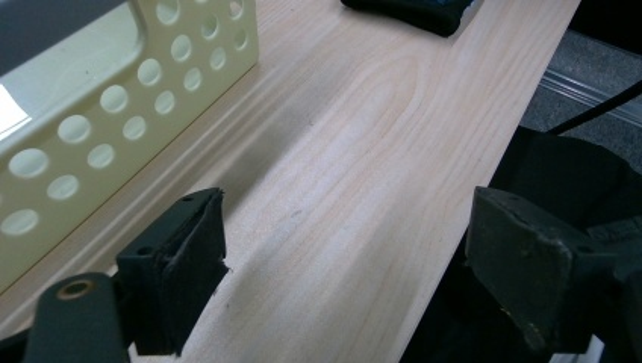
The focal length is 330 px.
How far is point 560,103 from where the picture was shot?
109.8 cm

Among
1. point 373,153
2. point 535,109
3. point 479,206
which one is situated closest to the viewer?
point 479,206

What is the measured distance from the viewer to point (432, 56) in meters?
0.177

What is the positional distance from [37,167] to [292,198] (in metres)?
0.081

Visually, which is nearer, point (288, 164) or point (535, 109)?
point (288, 164)

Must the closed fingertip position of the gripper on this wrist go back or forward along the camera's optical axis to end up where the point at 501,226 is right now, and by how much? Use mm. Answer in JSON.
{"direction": "back", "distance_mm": 34}

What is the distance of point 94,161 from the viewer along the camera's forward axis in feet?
0.366

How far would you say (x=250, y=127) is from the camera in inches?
5.80

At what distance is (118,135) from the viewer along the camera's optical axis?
115 mm

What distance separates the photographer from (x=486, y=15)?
19.8 cm

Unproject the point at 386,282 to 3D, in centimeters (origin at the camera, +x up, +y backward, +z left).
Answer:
(-3.6, -11.6, -2.4)

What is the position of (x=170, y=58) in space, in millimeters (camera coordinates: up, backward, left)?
(43, -115, 53)

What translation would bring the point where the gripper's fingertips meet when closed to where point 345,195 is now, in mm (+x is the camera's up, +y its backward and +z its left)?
(1, -20, 0)

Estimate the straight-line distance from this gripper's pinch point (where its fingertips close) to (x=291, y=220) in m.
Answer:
0.027

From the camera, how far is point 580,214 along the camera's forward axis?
0.787 ft

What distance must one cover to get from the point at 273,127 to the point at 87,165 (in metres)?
0.072

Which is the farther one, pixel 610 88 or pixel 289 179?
pixel 610 88

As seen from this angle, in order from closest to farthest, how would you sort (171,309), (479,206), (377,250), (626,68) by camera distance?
1. (171,309)
2. (479,206)
3. (377,250)
4. (626,68)

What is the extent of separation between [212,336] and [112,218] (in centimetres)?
5.9

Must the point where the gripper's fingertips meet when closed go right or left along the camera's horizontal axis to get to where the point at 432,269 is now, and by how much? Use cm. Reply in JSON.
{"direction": "right", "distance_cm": 3.0}

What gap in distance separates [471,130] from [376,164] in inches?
2.00

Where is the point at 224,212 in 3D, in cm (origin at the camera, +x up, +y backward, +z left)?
(-1.2, -12.7, 3.7)

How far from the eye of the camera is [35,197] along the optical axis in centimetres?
10.0

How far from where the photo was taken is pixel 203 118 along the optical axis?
0.488ft

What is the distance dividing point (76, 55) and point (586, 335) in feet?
0.733

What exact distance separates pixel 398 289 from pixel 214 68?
11.5 centimetres

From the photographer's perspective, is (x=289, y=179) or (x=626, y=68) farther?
(x=626, y=68)
